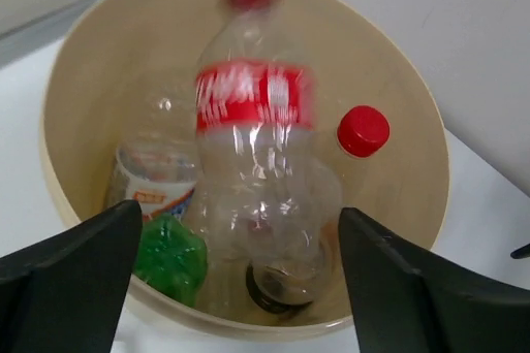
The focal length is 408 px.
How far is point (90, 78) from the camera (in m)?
0.251
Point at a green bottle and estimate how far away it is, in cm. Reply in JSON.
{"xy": [169, 260], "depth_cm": 27.0}
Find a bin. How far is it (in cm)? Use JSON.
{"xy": [60, 113], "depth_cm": 22.0}
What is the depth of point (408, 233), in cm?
25.8
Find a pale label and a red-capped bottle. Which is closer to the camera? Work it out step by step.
Pale label: pixel (156, 187), depth ≈ 31.6 cm
Red-capped bottle: pixel (364, 132), depth ≈ 25.9 cm
Compare the depths: 25.9 < 31.6
Closer to the camera: red-capped bottle
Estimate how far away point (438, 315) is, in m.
0.068
